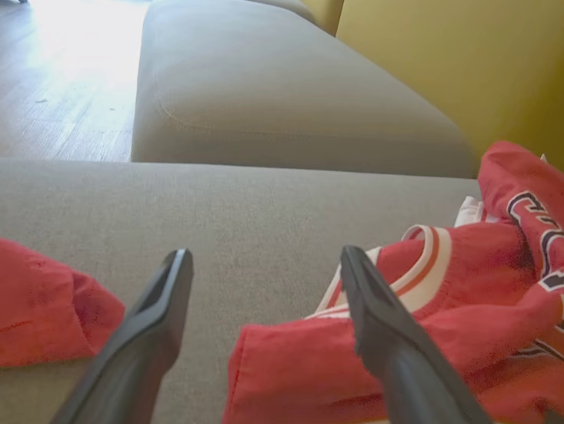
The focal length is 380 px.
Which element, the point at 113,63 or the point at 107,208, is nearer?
the point at 107,208

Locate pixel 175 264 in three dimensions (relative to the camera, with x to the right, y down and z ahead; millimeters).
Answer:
(-27, 13, 96)

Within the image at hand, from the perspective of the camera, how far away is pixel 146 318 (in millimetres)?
78

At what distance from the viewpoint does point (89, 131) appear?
43.03 inches

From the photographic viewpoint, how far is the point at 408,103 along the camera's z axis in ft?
2.19

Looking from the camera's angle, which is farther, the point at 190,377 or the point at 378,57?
the point at 378,57

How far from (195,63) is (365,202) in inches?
17.58

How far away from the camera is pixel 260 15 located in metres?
1.06

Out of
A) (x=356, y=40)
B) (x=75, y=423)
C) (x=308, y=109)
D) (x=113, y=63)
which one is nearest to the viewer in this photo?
(x=75, y=423)

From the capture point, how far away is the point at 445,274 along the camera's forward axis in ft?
0.70

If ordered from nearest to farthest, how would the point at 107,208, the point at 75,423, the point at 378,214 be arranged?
the point at 75,423 < the point at 107,208 < the point at 378,214

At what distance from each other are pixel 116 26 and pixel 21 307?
234.7 centimetres

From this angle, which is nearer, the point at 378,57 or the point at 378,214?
the point at 378,214

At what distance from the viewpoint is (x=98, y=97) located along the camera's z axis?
1300 mm

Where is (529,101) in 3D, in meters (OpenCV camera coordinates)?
(0.397, -0.178, 0.612)

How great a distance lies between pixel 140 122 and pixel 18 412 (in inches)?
18.79

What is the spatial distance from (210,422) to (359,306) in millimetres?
110

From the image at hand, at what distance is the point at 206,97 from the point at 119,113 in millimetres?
830

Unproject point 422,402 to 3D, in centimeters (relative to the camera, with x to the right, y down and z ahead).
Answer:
(2.4, 3.2, 6.6)

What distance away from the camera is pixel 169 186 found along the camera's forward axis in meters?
0.30

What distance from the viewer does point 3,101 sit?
3.765 ft

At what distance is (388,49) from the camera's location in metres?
1.05

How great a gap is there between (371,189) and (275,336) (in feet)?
0.76
